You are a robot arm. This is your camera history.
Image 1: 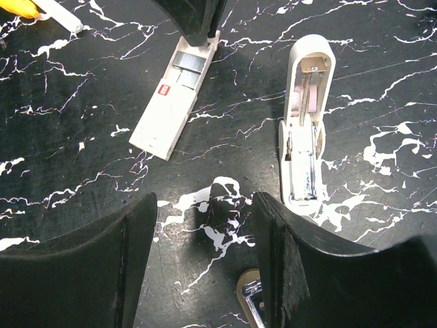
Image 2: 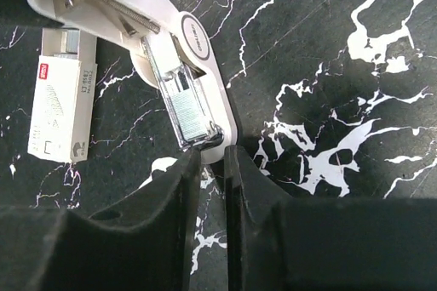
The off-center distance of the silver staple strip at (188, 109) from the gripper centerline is 0.4 in to the left.
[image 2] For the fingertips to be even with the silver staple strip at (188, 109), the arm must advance 0.4 in.
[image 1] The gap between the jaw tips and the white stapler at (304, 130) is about 3.3 in.
